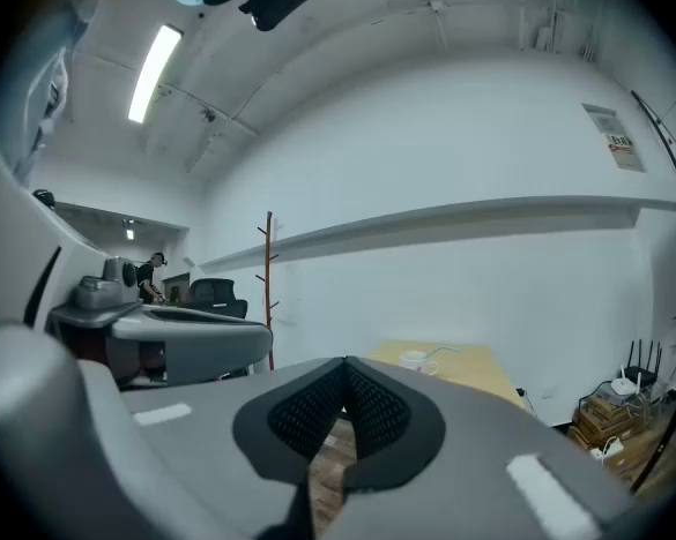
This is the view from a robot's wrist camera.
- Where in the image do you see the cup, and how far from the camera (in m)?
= (413, 359), 0.54 m
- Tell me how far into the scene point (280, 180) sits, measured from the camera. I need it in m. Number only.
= 1.46
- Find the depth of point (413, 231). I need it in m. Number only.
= 0.97
